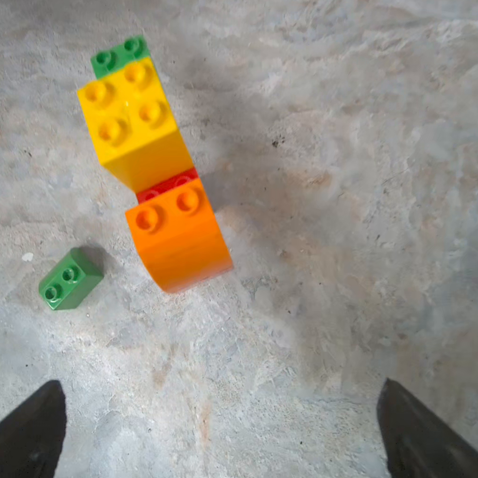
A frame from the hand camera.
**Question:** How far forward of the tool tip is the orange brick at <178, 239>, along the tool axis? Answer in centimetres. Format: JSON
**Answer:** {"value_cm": 4.3}

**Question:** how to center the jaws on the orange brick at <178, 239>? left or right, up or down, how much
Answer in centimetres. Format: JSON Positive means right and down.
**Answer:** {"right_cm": -1.6, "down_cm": -2.5}

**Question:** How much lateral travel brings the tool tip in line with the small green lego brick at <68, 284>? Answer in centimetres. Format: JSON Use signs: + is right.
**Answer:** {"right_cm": -10.6}

